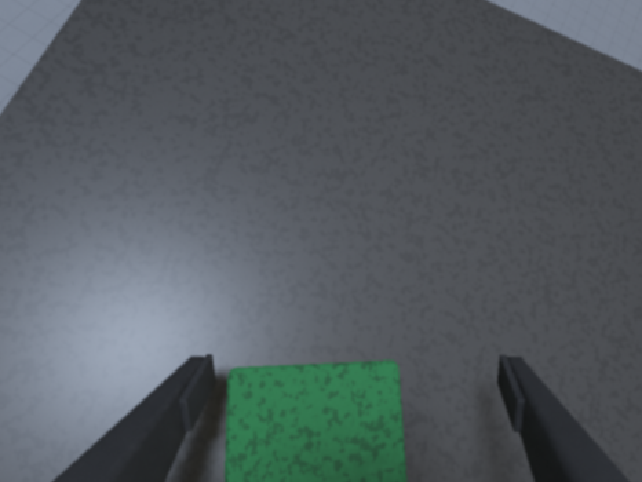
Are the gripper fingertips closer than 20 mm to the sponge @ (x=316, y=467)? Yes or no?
no
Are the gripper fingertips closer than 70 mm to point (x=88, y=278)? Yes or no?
no
